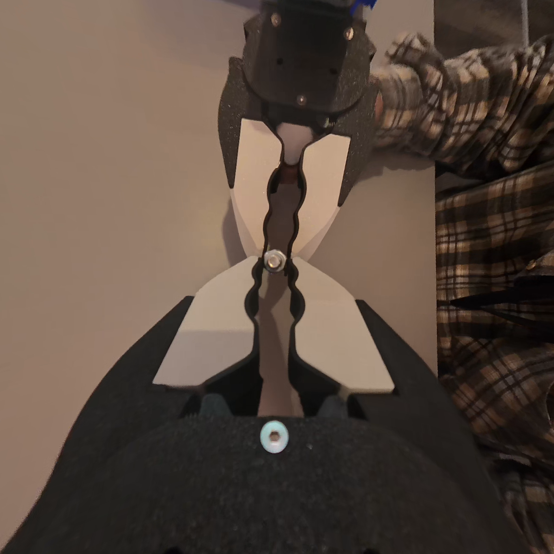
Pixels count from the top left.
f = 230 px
Let me know the depth of point (131,3).
=> about 25.3cm
So how far away from us is point (57,112) in this picture?
=> about 22.8cm
Taking depth into account, what's the distance between point (57,112) and point (316,172)?
=> about 27.1cm
Work out how far point (88,92) is from the camera's viewpoint.
=> about 23.5cm
